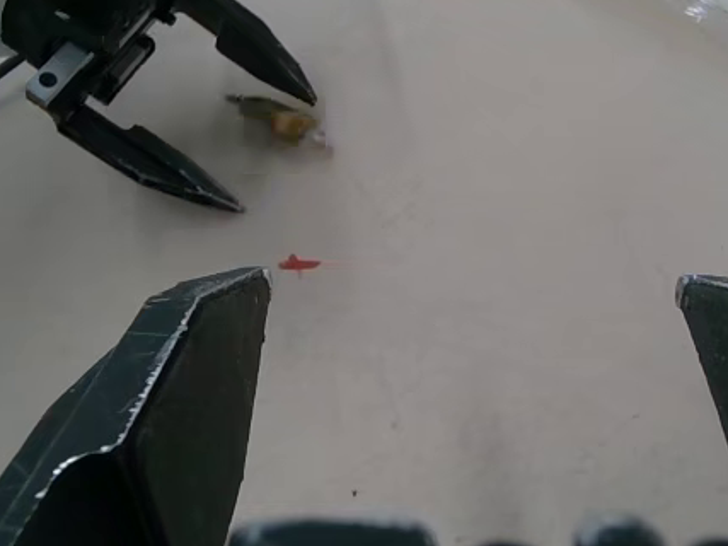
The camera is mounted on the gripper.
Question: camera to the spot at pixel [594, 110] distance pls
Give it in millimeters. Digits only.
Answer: 264

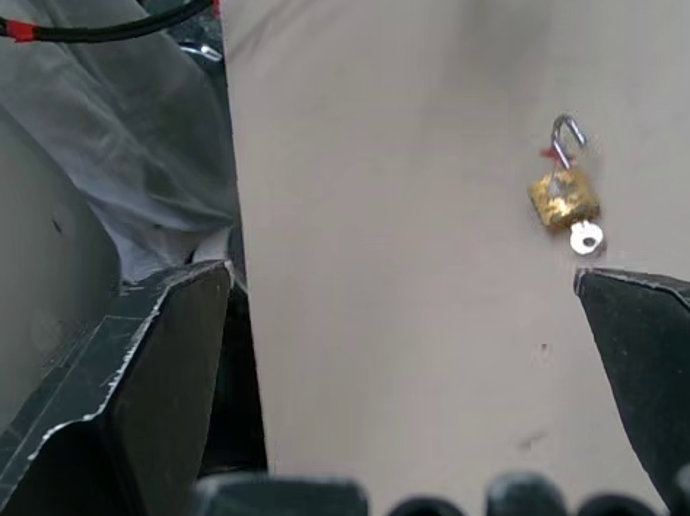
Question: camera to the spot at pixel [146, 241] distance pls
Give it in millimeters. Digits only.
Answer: 883

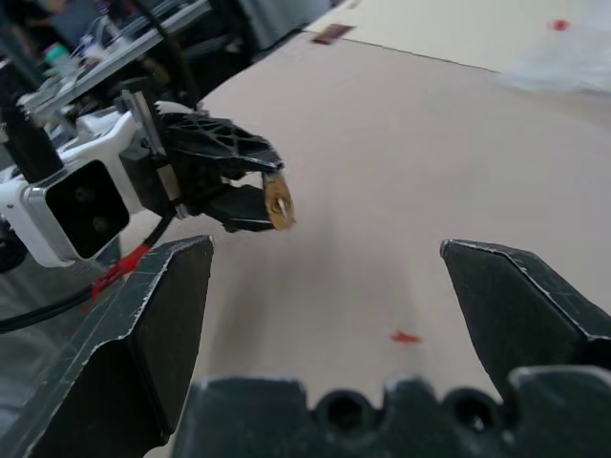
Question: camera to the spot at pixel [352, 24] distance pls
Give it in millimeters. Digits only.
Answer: 548

